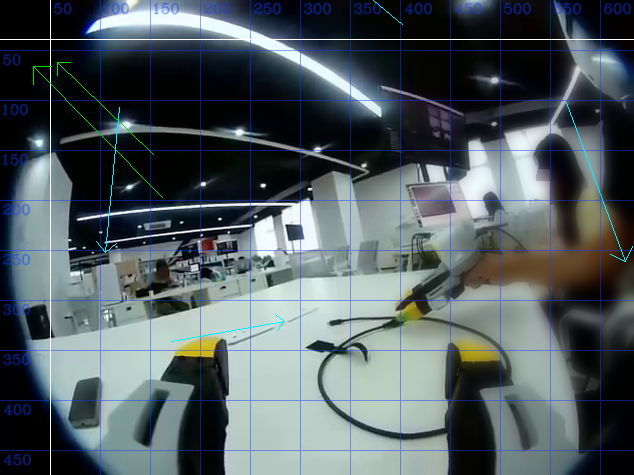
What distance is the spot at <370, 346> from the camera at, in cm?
I'd estimate 32 cm.
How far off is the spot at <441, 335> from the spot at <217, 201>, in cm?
Around 573 cm.
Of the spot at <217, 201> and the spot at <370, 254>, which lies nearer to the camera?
The spot at <370, 254> is closest.
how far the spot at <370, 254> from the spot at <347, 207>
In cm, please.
I get 221 cm.
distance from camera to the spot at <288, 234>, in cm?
Its depth is about 403 cm.
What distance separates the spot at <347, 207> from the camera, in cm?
Somewhere near 455 cm.
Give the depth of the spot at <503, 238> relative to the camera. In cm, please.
175 cm or so.
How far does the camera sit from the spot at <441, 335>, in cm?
It's about 29 cm away.
